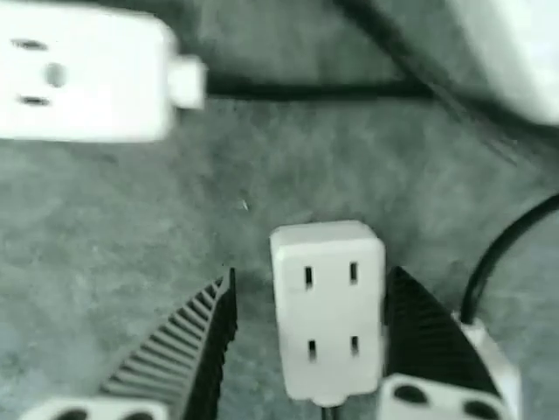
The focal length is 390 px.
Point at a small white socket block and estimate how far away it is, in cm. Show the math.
Pixel: (328, 264)
Edges: (277, 318), (381, 310)
Apparent size = sqrt((381 - 277)^2 + (318 - 310)^2) = 104 px
Actual size: about 2.9 cm
Distance from the camera = focal length * actual size / apparent size = 390 * 2.9 / 104 = 10.9 cm
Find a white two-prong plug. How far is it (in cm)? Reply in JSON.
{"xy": [92, 73], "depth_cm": 9.0}
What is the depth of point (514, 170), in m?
0.126
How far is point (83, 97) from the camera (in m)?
0.091
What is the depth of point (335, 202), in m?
0.123
